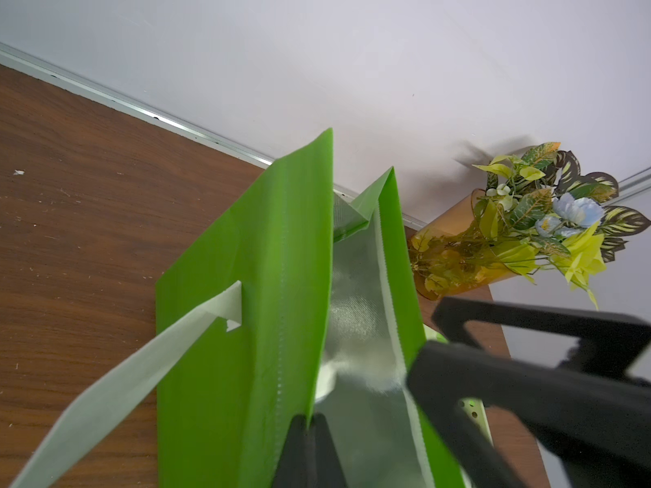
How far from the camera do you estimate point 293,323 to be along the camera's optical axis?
103 mm

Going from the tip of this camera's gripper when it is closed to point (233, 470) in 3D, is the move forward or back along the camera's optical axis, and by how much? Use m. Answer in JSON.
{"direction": "forward", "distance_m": 0.029}

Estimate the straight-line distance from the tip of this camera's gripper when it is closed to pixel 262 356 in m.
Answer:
0.027

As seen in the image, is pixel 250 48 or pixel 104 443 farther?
pixel 250 48

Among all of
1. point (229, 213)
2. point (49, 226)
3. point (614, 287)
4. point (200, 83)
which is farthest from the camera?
point (614, 287)

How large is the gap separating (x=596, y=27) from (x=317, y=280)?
0.533 meters

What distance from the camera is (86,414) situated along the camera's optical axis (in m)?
0.083

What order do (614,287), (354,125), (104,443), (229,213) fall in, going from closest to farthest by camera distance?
(229,213)
(104,443)
(354,125)
(614,287)

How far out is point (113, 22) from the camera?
33.4 cm

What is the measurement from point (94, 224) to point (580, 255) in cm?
64.0

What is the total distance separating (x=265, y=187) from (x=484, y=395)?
0.116 metres

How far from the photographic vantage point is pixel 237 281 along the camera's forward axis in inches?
5.44

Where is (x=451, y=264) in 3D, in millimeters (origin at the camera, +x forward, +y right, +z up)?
(550, 238, -40)

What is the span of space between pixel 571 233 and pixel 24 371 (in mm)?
670

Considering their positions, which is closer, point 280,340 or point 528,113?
point 280,340

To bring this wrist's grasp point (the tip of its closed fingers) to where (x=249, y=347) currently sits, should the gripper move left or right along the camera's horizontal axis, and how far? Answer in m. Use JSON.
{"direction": "left", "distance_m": 0.026}

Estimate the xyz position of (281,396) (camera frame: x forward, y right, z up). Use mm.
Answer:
(95, -16, -52)

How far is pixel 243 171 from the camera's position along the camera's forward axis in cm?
46.6

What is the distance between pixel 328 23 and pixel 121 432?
493 millimetres

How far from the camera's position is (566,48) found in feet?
1.389

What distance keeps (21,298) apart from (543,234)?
66.1 cm

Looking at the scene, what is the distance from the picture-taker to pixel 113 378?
87mm

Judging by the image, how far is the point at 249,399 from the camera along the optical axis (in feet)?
0.353

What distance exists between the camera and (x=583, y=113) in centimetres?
51.5

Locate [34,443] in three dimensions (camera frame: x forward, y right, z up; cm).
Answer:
(20.1, -25.0, -16.0)

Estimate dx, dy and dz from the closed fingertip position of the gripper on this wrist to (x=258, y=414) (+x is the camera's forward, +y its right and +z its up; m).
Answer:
(0.008, -0.017, -0.004)

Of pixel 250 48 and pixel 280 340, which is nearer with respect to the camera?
pixel 280 340
